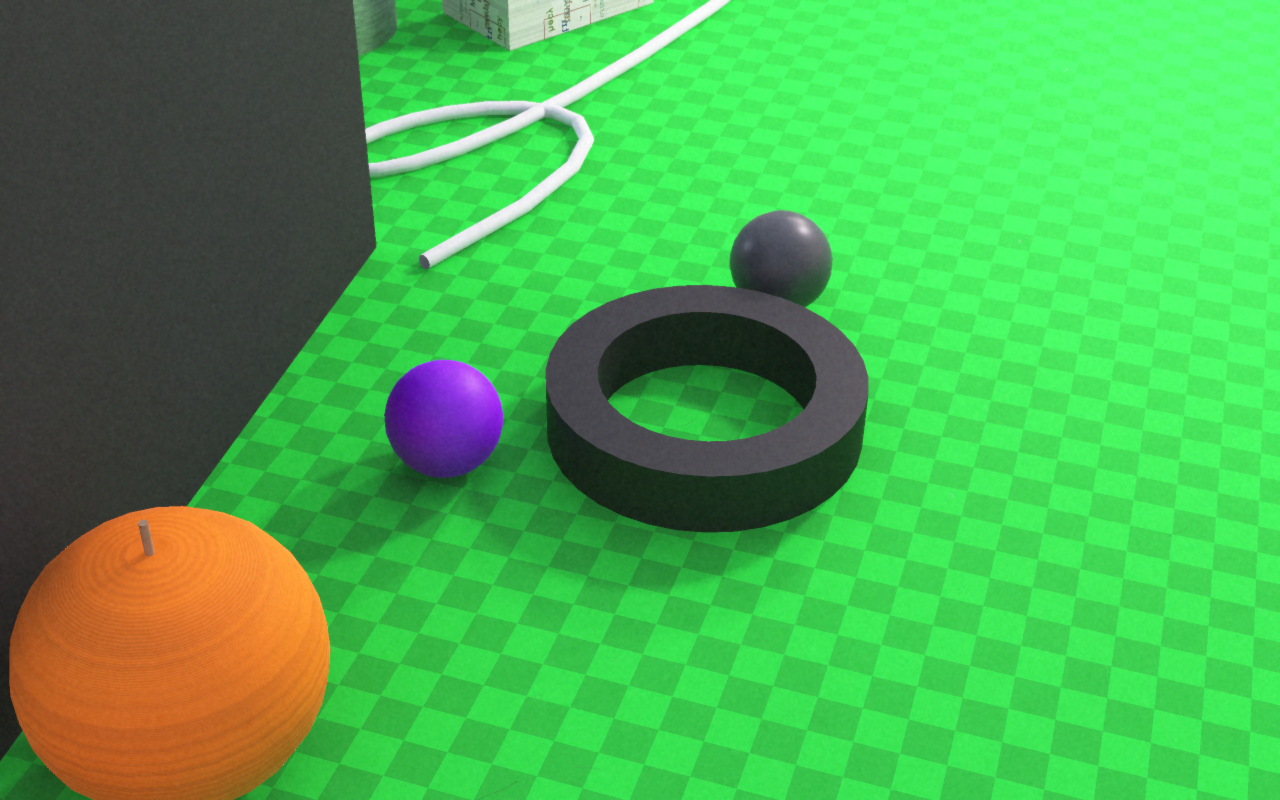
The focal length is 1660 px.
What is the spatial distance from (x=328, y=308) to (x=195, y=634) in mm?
253

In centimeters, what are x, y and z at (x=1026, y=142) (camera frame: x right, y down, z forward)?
(17.8, -11.9, 76.3)

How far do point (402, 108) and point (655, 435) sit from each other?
0.30 m

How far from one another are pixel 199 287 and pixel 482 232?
6.77 inches

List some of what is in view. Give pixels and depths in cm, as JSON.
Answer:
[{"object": "ball", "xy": [782, 257], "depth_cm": 62.0}]

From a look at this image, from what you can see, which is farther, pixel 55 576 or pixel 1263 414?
pixel 1263 414

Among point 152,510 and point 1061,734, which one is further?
point 1061,734

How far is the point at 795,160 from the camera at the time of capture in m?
0.75

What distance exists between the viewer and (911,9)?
34.62 inches

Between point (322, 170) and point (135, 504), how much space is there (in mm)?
159

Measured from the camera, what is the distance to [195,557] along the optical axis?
42.2 cm

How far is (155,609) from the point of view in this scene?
0.41 m

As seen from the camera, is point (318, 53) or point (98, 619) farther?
point (318, 53)

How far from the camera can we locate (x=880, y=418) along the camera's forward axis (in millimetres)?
595

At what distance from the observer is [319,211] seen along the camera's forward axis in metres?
0.62

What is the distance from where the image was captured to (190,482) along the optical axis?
551 mm

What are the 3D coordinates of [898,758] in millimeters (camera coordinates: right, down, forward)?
(73, 102, 469)

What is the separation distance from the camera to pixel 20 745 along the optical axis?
0.47 meters
